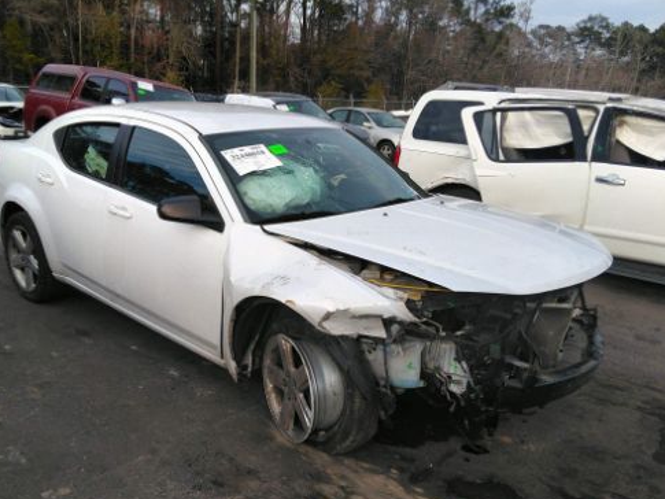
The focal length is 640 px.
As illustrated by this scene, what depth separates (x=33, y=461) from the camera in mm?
2971

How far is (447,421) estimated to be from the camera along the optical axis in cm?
351

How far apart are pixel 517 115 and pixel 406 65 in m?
49.8

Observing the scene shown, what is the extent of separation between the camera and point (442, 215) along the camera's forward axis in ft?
12.3

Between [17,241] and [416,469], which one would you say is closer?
[416,469]

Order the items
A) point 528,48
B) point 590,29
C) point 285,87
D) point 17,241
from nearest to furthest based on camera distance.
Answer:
point 17,241, point 285,87, point 528,48, point 590,29

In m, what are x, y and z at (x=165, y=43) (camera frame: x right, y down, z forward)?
(-9.70, -11.93, 37.45)

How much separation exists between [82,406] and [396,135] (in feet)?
49.2

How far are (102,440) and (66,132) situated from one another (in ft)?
8.27

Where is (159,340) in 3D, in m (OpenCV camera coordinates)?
(-1.21, 0.64, 4.44)

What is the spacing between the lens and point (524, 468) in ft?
10.4

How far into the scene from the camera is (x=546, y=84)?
57099 mm

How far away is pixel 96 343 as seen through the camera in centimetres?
436

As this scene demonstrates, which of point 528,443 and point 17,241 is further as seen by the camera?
point 17,241

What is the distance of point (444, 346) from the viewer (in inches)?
113

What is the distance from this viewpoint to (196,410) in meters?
3.52

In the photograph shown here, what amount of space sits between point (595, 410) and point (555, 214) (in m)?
3.07

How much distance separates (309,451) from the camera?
3186 millimetres

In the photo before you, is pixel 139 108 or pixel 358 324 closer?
pixel 358 324

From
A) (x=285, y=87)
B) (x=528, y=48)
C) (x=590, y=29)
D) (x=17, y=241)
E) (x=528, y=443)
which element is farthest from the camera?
(x=590, y=29)

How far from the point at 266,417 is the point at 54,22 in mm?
39214

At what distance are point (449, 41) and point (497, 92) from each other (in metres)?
54.6

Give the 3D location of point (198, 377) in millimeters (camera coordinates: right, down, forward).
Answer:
(-829, 791, 3910)
